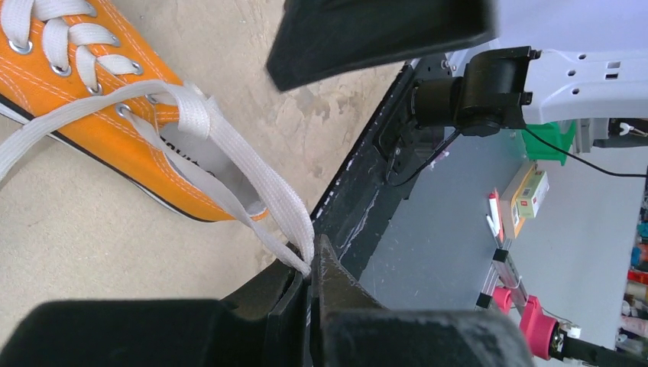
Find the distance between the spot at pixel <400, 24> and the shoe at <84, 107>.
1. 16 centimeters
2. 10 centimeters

1.

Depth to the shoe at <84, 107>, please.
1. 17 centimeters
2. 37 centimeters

1.

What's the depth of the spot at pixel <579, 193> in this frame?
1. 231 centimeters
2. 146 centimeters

1.

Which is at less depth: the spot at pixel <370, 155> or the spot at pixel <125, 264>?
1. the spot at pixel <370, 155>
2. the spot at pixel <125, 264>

2.

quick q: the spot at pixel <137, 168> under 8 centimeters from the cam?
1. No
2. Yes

1.

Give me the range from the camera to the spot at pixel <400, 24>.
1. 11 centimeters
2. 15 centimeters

1.

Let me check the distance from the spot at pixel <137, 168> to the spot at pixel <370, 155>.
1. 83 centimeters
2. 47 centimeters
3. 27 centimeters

3.

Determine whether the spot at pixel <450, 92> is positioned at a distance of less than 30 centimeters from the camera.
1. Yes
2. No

2.

